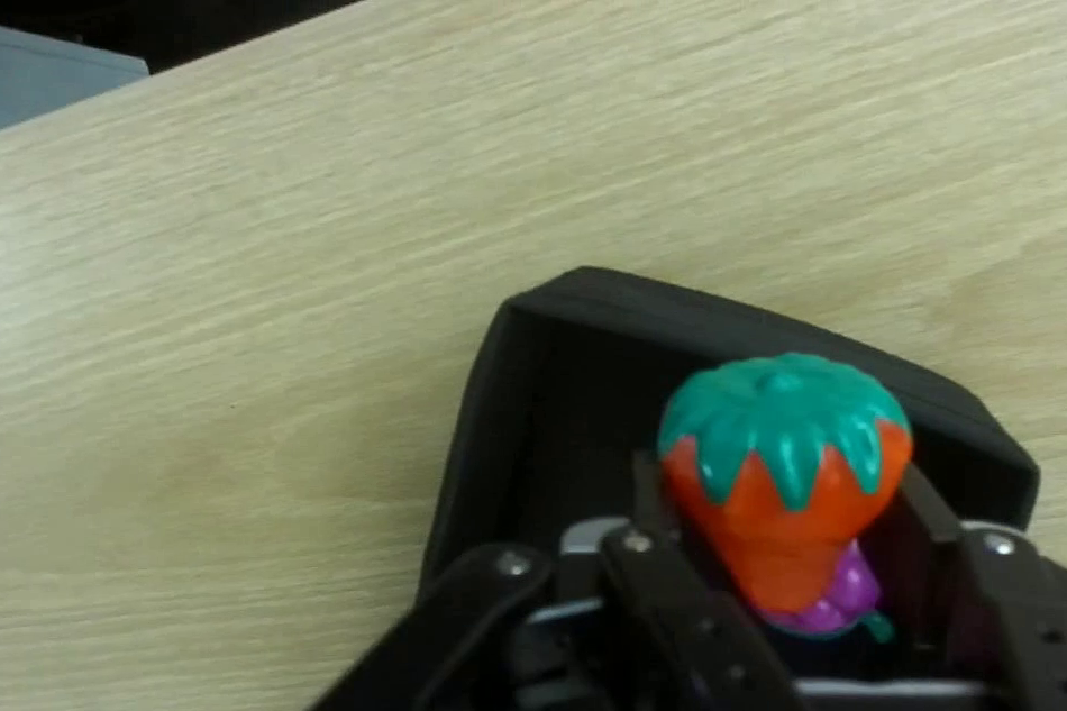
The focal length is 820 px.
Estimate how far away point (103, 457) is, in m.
0.308
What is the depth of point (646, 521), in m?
0.135
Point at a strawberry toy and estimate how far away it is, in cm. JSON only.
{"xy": [786, 446], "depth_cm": 13.8}
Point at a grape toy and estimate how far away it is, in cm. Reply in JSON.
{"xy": [841, 588], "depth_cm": 15.8}
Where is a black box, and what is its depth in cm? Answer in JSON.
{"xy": [625, 291], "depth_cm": 22.9}
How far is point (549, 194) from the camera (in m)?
0.255
